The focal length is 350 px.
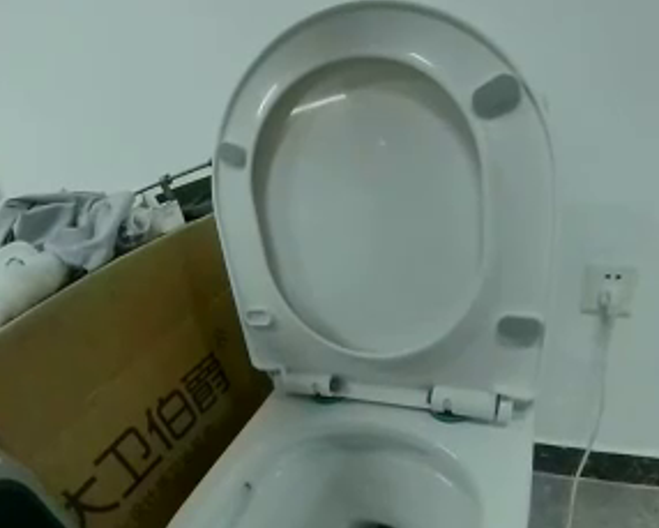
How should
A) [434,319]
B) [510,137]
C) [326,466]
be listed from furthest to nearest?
[326,466] → [434,319] → [510,137]

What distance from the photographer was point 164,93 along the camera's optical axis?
662mm

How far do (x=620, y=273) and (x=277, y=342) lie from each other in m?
0.51

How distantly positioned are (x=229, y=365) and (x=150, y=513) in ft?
0.86

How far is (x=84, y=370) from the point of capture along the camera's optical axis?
0.33 meters

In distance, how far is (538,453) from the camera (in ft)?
1.97

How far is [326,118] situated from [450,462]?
0.37m

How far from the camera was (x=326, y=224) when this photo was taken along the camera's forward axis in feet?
1.24

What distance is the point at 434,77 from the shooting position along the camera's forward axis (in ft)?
0.93

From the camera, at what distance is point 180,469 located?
41.8cm

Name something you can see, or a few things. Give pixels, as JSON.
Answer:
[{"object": "white wall", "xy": [28, 3]}]

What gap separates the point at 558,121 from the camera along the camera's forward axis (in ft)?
1.44

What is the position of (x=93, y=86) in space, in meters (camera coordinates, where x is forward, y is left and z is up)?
(0.728, 0.530, 0.451)

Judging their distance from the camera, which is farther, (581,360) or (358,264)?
(581,360)

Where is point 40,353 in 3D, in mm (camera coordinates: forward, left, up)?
(289, 302, -74)

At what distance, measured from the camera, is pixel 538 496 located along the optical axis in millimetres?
563

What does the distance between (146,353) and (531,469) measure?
47.4 cm

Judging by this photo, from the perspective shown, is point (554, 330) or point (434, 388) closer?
point (434, 388)
